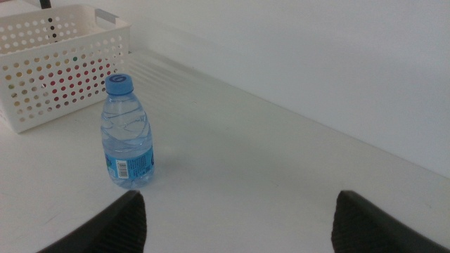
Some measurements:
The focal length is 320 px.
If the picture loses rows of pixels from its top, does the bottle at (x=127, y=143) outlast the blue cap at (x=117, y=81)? Yes.
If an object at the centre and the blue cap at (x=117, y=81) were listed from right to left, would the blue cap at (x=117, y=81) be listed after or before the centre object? After.
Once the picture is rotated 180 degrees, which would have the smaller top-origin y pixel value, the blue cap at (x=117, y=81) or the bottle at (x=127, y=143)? The bottle.
